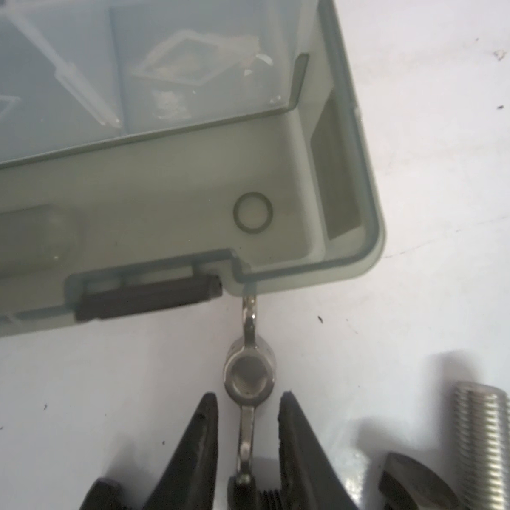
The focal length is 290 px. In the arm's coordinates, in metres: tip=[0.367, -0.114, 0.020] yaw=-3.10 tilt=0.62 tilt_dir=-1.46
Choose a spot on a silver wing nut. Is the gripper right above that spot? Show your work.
Silver wing nut: pixel (249, 375)
Where the gripper would land: (247, 410)
Error right in the image ≈ 0.000 m
Error up in the image ≈ 0.010 m
Image right, in the arm's axes = (cos(yaw), sin(yaw)) = (cos(-3.10), sin(-3.10)) = (-0.999, -0.042)
Image up, in the arm's axes = (-sin(yaw), cos(yaw)) = (0.042, -0.999)
Move = error right · image right + error up · image up = 0.000 · (-0.999, -0.042) + 0.010 · (0.042, -0.999) = (0.000, -0.010) m
Goal = tip + move = (0.367, -0.114) + (0.000, -0.010) = (0.367, -0.124) m
Length of the move = √(0.000² + (-0.010)²) = 0.010 m
Lined up (within 0.02 m)? 0.010 < 0.02, so yes
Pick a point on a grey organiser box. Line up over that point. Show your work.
Grey organiser box: pixel (370, 199)
Where the gripper would land: (247, 410)
Error right in the image ≈ 0.030 m
Error up in the image ≈ 0.056 m
Image right, in the arm's axes = (cos(yaw), sin(yaw)) = (cos(-3.10), sin(-3.10)) = (-0.999, -0.042)
Image up, in the arm's axes = (-sin(yaw), cos(yaw)) = (0.042, -0.999)
Move = error right · image right + error up · image up = 0.030 · (-0.999, -0.042) + 0.056 · (0.042, -0.999) = (-0.028, -0.057) m
Goal = tip + move = (0.367, -0.114) + (-0.028, -0.057) = (0.339, -0.171) m
Length of the move = √((-0.028)² + (-0.057)²) = 0.064 m
Lined up before the move (within 0.02 m)? 0.064 ≥ 0.02, so no
